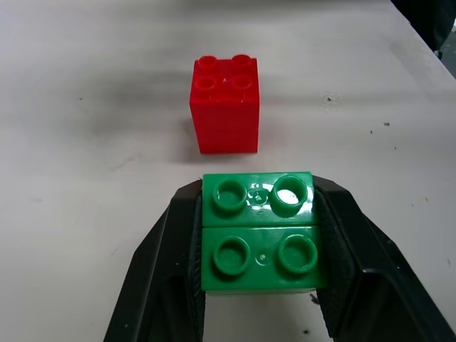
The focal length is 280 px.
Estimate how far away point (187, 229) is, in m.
0.069
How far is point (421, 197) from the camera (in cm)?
13.0
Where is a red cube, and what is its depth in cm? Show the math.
Pixel: (225, 87)
Opposite edges: (223, 60), (225, 153)
Apparent size = √((225 − 223)² + (153 − 60)²) = 93 px
Actual size ≈ 4.5 cm
Distance = focal length × actual size / apparent size = 280 × 4.5 / 93 = 13.5 cm
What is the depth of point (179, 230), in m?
0.069
